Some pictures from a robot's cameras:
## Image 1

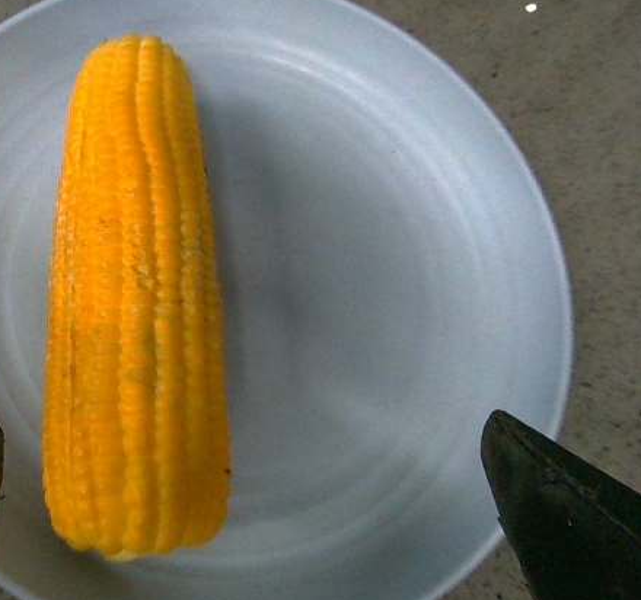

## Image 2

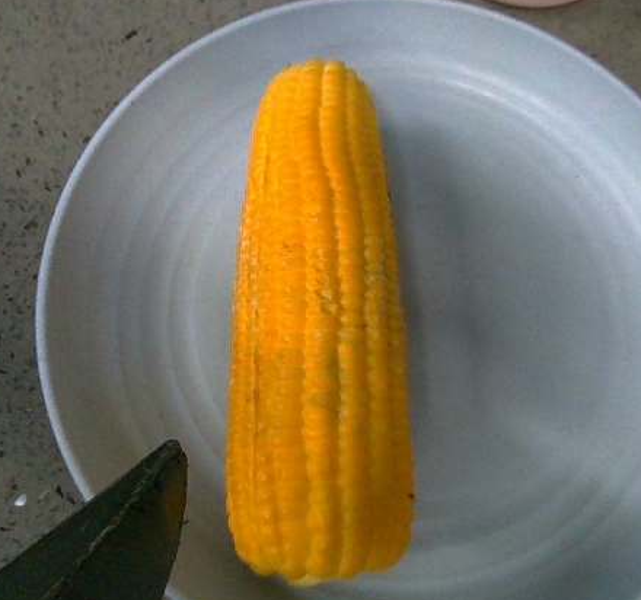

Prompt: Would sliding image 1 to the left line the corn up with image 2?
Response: No.

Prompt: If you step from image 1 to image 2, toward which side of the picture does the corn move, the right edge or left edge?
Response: Right edge.

